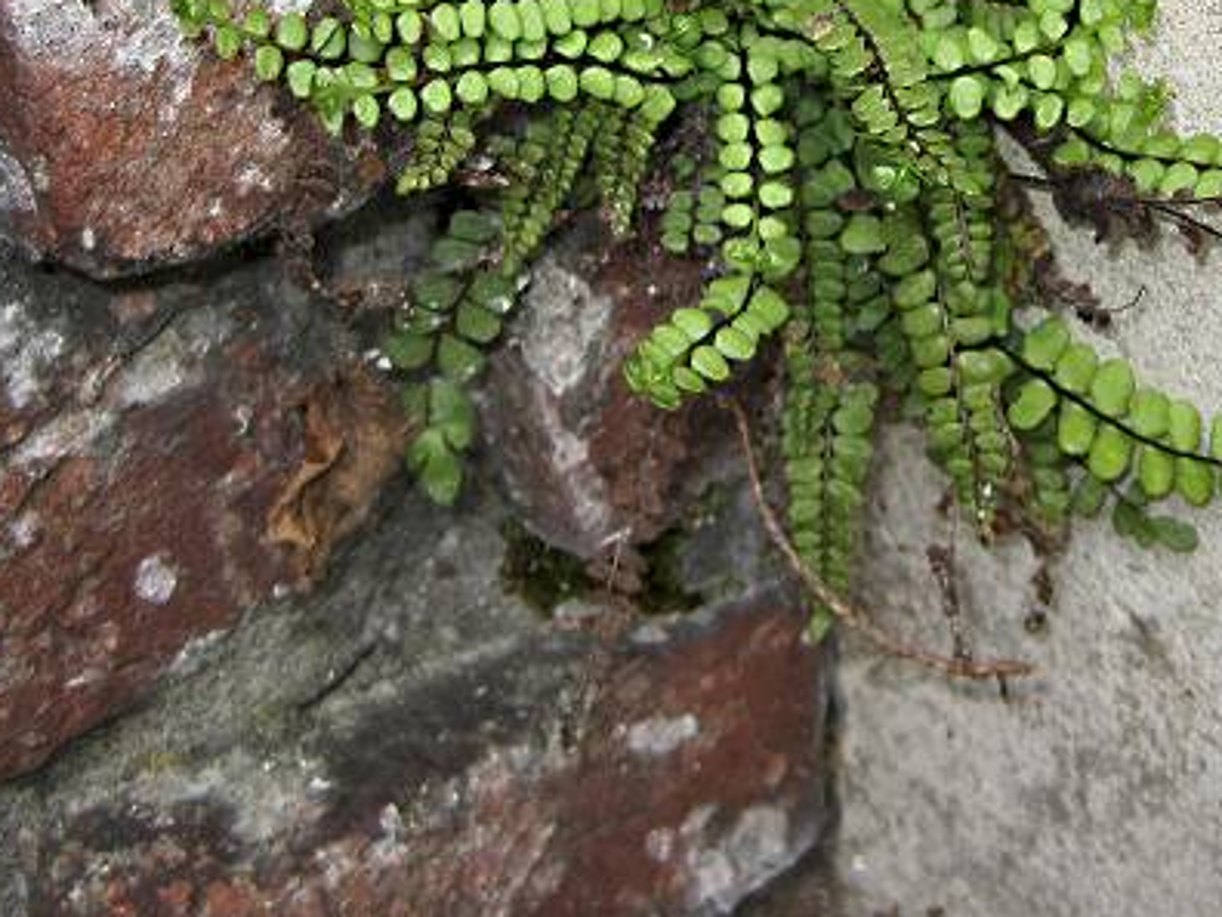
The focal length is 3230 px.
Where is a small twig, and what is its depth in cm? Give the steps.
Location: (843, 606)
Opposite edges: (726, 406), (1007, 680)
Size in pixels = sqrt((1007 - 726)^2 + (680 - 406)^2) = 392 px
Physical size ≈ 6.0 cm
Depth = focal length * physical size / size in pixels = 3230 * 6.0 / 392 = 49.4 cm
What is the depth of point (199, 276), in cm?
49.1
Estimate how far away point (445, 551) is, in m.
0.532
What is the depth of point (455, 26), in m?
0.461
